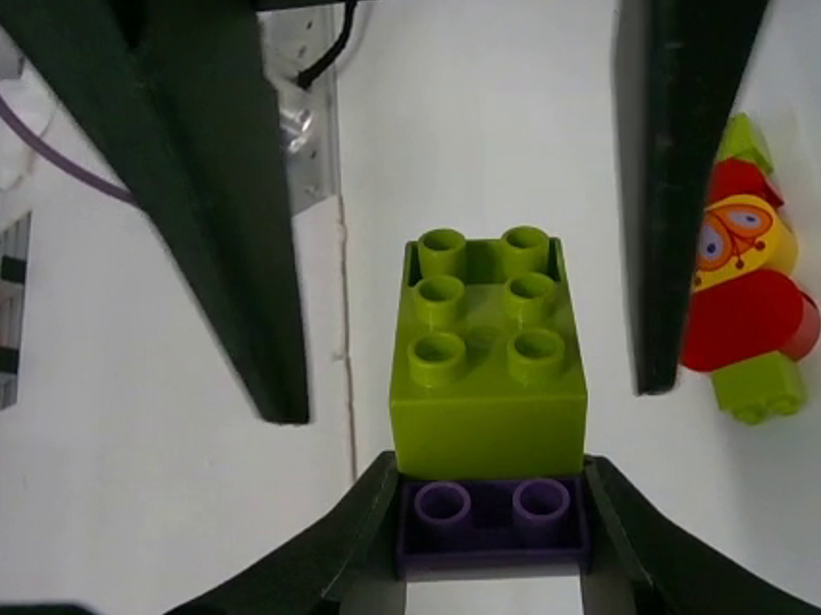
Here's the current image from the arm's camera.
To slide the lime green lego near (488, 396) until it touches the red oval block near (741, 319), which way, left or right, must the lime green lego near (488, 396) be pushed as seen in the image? Right
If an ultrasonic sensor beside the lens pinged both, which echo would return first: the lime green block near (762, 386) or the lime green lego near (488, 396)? The lime green lego
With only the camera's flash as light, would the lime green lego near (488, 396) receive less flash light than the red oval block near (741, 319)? No
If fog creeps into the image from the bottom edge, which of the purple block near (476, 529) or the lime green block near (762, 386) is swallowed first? The purple block
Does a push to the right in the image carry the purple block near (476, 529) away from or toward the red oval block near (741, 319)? Toward
